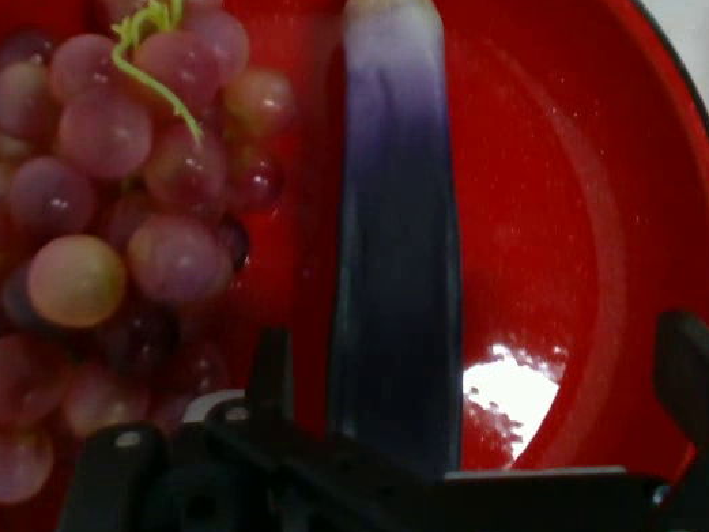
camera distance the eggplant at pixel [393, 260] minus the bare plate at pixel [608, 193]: -43 millimetres
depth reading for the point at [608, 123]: 253 millimetres
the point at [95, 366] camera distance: 199 millimetres
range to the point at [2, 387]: 191 millimetres
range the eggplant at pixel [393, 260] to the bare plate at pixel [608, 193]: 84 millimetres
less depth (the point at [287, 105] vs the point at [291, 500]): The point at [291, 500]
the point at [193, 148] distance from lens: 197 millimetres
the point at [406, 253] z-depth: 216 millimetres
